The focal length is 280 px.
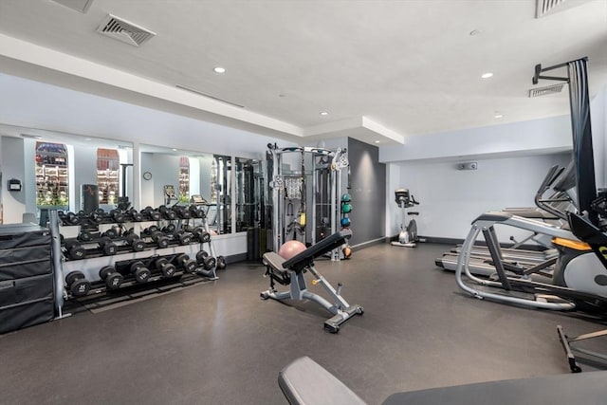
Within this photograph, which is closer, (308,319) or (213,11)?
(213,11)

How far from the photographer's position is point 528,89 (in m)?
4.15

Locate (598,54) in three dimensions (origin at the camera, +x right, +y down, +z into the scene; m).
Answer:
(3.34, -1.67, 3.14)

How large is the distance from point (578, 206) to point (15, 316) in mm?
5476

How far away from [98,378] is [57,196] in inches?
108

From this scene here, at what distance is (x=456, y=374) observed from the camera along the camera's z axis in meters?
2.07

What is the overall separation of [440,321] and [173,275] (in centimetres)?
344

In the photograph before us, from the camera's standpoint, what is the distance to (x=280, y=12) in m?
2.37

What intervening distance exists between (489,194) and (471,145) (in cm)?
171

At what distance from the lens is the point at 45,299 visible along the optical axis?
2883mm

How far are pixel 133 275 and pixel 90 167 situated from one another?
165 cm

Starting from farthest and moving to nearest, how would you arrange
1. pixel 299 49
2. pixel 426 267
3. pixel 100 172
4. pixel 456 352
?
1. pixel 426 267
2. pixel 100 172
3. pixel 299 49
4. pixel 456 352

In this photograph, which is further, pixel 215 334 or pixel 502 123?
pixel 502 123

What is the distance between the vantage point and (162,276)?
12.6 feet

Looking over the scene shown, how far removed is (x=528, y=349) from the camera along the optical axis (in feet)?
7.86

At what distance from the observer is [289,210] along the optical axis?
20.4 feet

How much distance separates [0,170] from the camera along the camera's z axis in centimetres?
321

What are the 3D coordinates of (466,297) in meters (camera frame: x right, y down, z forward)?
(2.14, 1.25, 3.66)

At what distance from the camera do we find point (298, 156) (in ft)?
22.6

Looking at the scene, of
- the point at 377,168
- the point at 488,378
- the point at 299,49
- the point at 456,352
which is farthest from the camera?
the point at 377,168

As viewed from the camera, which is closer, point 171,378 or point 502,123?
point 171,378

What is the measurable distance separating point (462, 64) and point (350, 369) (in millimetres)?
3525

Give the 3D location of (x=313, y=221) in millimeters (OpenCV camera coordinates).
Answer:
(212, 404, 5918)
